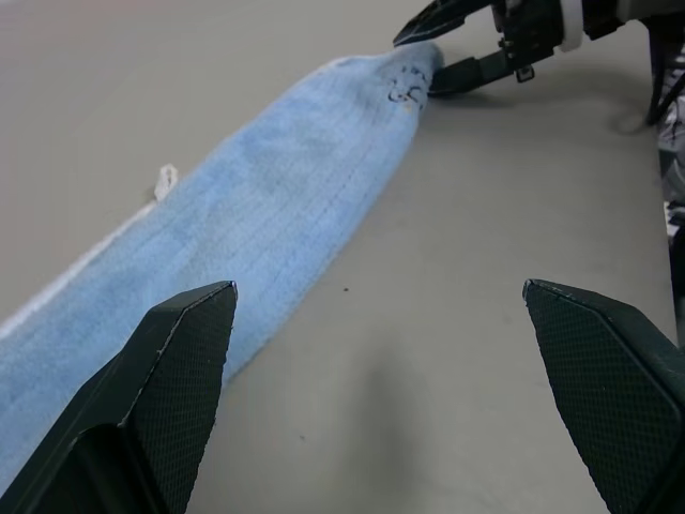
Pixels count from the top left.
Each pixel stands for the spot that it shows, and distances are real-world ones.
Q: I'm wondering how far pixel (212, 272) is from pixel (171, 371). No need to be exact. Reply in plain English.
A: Somewhere around 117 millimeters.
Q: Between pixel (305, 115) and pixel (330, 227), which is nearer the lens? Reply in plain English.
A: pixel (330, 227)
Q: What's the z-distance of pixel (171, 371) from the camera? No need to be exact. Reply in plain English.
A: I'd say 69 millimeters.
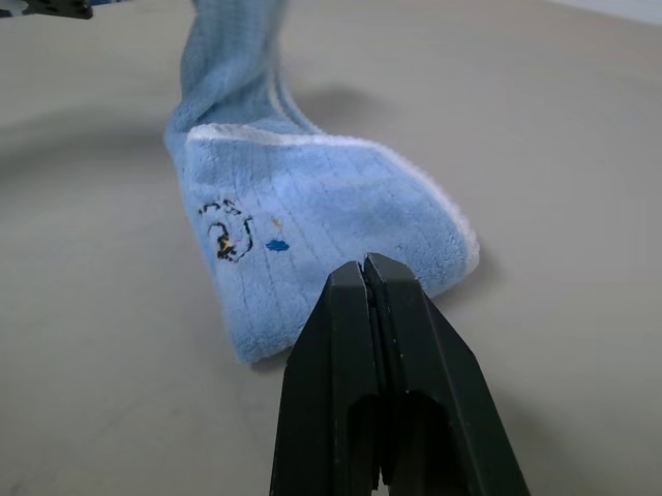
Q: I'm wondering how far pixel (373, 292) is from pixel (187, 164). No need to be exact. Reply in plain English.
A: Somewhere around 172 millimeters.
Q: Between pixel (373, 292) and pixel (408, 215), which is nearer the lens? Reply in plain English.
A: pixel (373, 292)
Q: What's the z-distance of pixel (354, 168) from the camera? No need to be exact. Reply in plain English.
A: I'd say 218 millimeters.
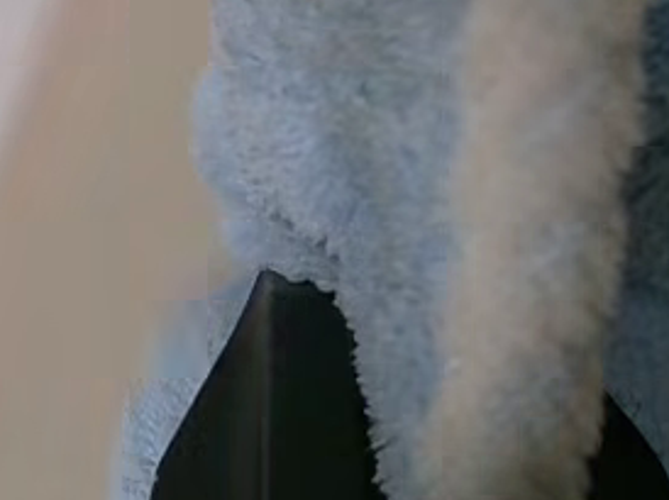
Q: I'm wondering how far pixel (318, 298) is from pixel (284, 76). No need to be exact. Reply in plain English.
A: Somewhere around 21 millimeters.
Q: What's the z-distance of pixel (357, 1) from the camera? No need to be exact. Reply in plain English.
A: I'd say 70 millimeters.
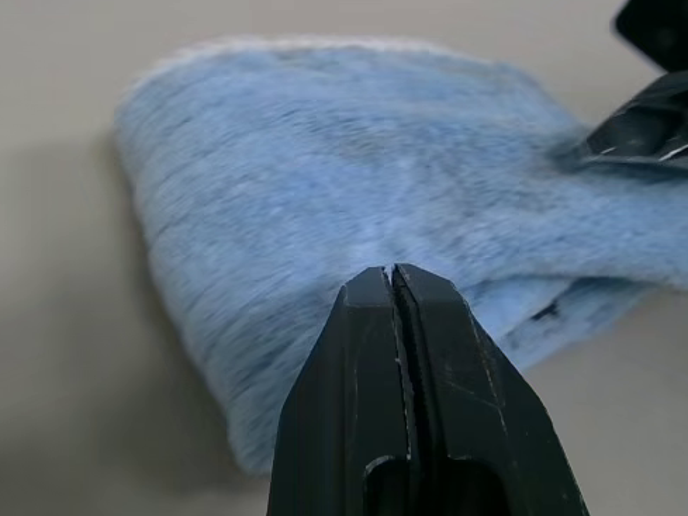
Q: I'm wondering how far pixel (515, 325) is from pixel (17, 190). No need to be exact. Reply in plain English.
A: Somewhere around 136 millimeters.
Q: What's the z-distance of pixel (17, 190) from the camera? No need to be exact. Reply in plain English.
A: I'd say 150 millimeters.
